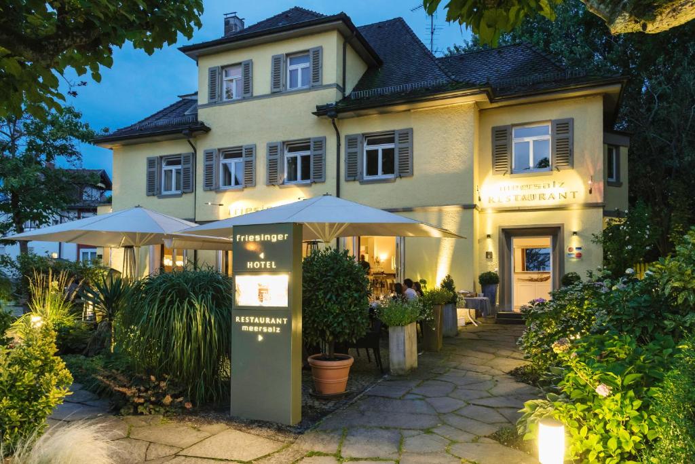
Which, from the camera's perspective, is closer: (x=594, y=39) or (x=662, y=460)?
(x=662, y=460)

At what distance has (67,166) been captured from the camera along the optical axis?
21.0 meters

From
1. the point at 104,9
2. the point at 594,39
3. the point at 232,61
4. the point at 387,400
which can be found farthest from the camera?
the point at 594,39

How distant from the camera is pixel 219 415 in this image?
536cm

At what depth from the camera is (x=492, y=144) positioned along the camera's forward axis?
13719 mm

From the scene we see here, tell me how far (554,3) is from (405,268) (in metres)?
10.8

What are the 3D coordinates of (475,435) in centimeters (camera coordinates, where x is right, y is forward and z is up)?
(115, 468, -183)

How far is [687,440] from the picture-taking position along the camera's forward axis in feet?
8.31

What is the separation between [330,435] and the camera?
4723 millimetres

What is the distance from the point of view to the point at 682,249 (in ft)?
13.3

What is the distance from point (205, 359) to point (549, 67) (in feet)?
41.1

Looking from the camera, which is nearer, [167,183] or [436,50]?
[167,183]

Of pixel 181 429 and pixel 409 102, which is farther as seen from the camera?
pixel 409 102

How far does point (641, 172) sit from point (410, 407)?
16193mm

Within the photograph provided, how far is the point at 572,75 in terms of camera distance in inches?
514

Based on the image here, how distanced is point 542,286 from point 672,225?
370 centimetres

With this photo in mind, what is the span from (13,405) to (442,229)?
19.6ft

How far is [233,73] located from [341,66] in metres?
3.79

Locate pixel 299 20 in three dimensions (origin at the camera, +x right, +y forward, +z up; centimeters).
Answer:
(-152, 1652, 671)

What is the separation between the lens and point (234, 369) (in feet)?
17.5

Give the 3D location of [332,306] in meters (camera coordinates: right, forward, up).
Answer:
(-0.18, 6.05, -0.86)

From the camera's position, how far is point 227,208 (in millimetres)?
16281

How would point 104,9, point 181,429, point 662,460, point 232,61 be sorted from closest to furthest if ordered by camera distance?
point 662,460 < point 104,9 < point 181,429 < point 232,61
